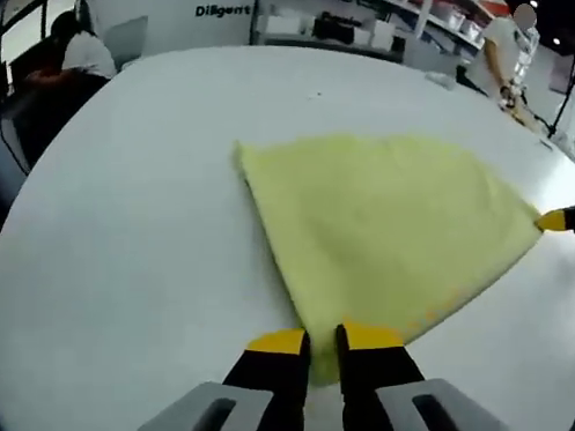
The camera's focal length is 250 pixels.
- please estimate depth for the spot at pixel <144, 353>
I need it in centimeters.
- 10.7 cm.
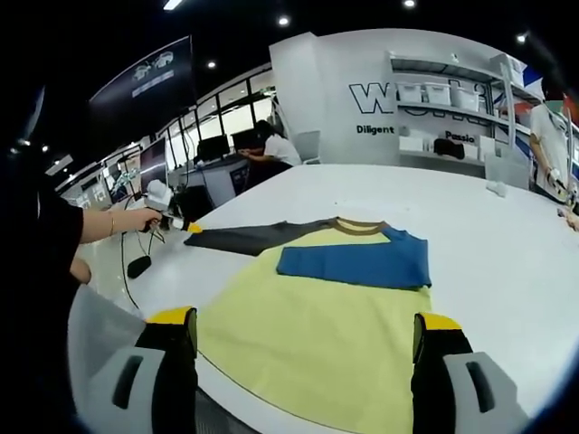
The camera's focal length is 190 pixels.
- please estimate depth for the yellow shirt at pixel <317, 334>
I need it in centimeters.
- 23.2 cm.
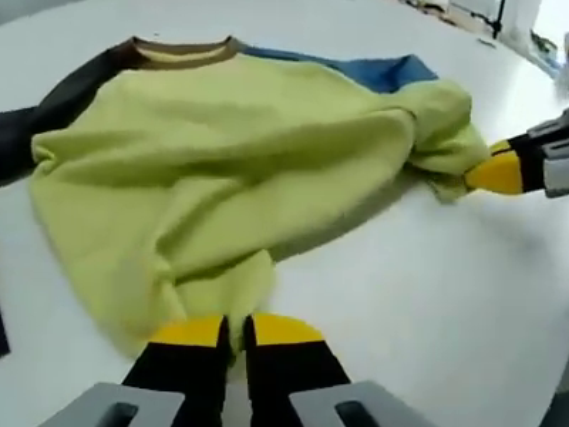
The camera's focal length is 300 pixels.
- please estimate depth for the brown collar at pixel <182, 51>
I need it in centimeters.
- 29.8 cm.
